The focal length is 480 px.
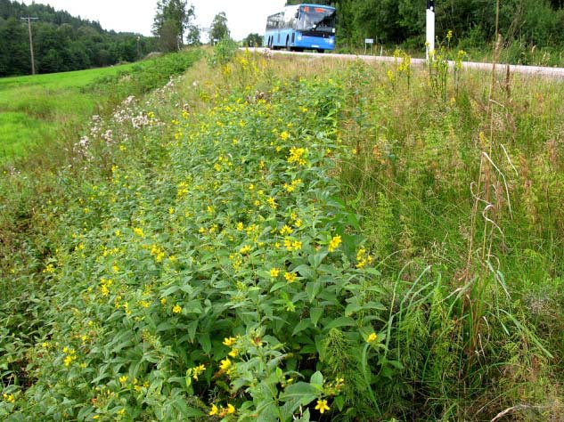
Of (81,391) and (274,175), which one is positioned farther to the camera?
(274,175)

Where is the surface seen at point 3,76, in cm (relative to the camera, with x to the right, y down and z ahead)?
(-3633, -1758, 6247)

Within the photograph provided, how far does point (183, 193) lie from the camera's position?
4387 millimetres

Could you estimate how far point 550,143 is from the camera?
11.1 feet

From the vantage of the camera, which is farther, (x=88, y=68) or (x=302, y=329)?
(x=88, y=68)

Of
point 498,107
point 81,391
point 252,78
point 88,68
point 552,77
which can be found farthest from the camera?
point 88,68

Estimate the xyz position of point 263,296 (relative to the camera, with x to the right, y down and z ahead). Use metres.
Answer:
(-0.09, 0.40, 2.27)

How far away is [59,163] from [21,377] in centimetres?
626

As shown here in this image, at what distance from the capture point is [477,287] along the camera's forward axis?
7.79 feet

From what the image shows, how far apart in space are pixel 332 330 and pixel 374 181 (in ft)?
6.89

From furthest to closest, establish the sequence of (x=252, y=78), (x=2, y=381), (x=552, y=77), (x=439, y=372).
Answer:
(x=252, y=78)
(x=552, y=77)
(x=2, y=381)
(x=439, y=372)

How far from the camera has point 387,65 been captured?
675cm

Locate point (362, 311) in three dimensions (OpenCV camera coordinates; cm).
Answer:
(37, 46, 222)

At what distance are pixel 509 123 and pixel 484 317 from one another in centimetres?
234

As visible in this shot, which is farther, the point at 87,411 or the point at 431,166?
the point at 431,166

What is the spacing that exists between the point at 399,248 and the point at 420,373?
3.18ft

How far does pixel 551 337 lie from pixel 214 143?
3719 mm

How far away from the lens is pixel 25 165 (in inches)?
392

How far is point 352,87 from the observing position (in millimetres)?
5922

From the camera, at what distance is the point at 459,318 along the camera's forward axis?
2.30 metres

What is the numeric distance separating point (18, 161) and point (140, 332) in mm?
9527

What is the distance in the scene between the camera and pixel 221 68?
10.9m

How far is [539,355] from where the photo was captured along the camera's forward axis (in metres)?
2.10
